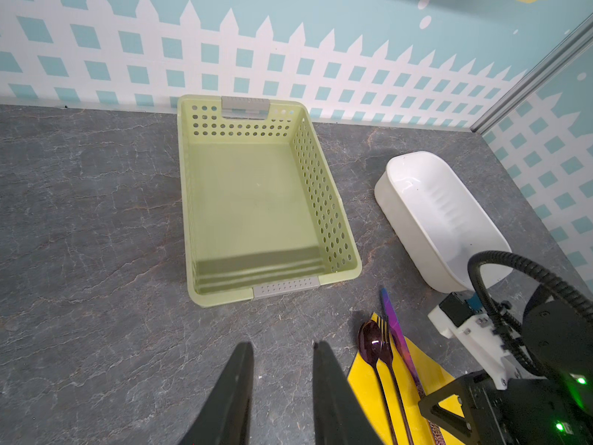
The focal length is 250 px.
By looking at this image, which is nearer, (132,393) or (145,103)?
(132,393)

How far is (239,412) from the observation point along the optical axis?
0.07 meters

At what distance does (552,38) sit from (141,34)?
0.86 meters

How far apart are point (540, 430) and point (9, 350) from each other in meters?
0.52

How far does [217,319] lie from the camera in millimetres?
321

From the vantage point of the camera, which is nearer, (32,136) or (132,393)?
(132,393)

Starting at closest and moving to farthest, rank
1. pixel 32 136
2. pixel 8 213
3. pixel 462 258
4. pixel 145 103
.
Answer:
1. pixel 8 213
2. pixel 32 136
3. pixel 145 103
4. pixel 462 258

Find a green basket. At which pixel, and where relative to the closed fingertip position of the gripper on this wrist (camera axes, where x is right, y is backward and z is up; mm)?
[322, 201], offset (47, -299, 80)

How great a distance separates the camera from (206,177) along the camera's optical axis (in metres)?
0.40

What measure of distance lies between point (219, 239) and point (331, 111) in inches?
16.14

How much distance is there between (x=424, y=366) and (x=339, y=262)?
7.53 inches

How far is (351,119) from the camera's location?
63.8 cm

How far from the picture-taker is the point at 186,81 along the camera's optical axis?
444 millimetres

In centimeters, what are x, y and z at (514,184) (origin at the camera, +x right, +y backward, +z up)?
(56.9, -68.2, 9.4)

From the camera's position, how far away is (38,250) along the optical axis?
29.1cm

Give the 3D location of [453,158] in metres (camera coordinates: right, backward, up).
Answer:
(0.397, -0.652, 0.153)

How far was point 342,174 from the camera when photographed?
0.51 meters

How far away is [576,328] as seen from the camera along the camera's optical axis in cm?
20.2
